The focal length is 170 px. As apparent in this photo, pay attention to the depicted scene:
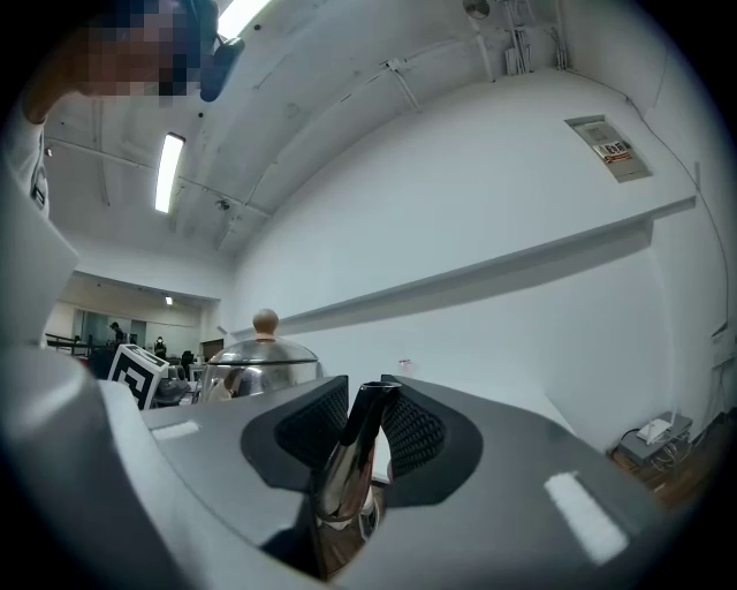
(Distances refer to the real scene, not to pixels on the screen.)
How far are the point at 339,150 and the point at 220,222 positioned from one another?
214.4 cm

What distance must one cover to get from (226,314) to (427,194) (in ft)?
12.59

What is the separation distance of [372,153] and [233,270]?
3423 mm

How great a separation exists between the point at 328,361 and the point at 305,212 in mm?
1449

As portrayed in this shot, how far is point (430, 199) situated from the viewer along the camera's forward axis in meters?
0.88

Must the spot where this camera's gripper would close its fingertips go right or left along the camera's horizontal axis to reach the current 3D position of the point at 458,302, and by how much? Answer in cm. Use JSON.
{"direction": "right", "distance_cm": 48.5}

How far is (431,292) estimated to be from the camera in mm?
965

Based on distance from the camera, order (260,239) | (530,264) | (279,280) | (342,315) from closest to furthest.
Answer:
(530,264) → (342,315) → (279,280) → (260,239)

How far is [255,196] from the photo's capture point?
184.6 centimetres

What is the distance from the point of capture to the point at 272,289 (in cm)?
179.5

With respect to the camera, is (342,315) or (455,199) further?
(342,315)

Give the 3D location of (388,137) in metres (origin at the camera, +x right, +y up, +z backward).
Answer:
(0.159, 1.259, -1.143)

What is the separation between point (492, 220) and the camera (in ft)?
2.22

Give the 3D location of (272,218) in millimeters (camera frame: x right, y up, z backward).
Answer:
(-1380, 1053, -2195)

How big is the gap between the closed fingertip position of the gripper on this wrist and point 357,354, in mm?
1167

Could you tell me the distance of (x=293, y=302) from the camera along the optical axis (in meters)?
1.50

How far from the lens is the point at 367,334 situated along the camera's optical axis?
1.18 m

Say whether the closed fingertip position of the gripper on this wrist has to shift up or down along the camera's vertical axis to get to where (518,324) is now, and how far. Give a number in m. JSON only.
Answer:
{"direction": "down", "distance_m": 0.102}

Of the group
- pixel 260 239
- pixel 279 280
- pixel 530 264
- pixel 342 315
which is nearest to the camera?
pixel 530 264

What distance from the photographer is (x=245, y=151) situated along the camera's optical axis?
1.26m

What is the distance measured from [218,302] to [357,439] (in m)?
4.15

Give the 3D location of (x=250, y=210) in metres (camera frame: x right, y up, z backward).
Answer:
(-1.670, 1.153, -2.047)

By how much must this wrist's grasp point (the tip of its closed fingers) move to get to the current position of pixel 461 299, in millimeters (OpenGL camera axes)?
(496, 16, -755)

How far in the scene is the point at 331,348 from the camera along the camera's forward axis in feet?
4.47

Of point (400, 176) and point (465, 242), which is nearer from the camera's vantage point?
point (465, 242)

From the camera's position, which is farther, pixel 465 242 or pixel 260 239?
pixel 260 239

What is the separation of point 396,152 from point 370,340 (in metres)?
1.37
